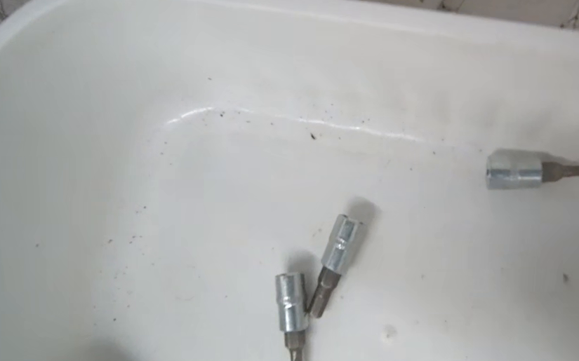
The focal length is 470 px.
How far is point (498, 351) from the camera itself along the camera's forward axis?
0.147 m

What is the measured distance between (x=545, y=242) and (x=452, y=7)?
8.6 cm

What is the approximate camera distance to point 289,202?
0.575ft

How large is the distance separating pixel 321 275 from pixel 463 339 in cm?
5.3

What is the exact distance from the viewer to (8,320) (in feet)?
0.553

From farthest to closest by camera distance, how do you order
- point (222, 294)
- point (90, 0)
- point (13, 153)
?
point (222, 294) > point (13, 153) > point (90, 0)

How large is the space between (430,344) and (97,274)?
0.422ft

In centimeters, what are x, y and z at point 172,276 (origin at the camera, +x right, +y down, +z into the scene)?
(-4.1, 3.3, 18.9)

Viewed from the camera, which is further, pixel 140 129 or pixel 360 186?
pixel 140 129

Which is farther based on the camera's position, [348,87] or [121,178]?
[121,178]

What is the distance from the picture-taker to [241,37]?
0.133 metres

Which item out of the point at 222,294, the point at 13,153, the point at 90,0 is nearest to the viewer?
the point at 90,0

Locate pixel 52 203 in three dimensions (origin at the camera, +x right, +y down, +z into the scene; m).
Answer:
(-0.075, 0.007, 0.175)

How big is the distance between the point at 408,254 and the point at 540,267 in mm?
44

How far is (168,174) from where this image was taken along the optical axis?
7.63 inches

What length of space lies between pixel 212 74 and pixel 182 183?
4.4 cm

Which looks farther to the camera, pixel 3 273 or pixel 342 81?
pixel 3 273

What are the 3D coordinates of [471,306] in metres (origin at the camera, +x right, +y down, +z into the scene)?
(0.062, 0.040, 0.151)

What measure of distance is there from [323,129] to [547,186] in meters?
0.080

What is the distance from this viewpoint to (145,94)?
0.610 ft

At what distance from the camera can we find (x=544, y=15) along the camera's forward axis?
0.153m

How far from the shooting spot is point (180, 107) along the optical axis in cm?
19.3

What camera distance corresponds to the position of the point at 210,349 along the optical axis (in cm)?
18.1
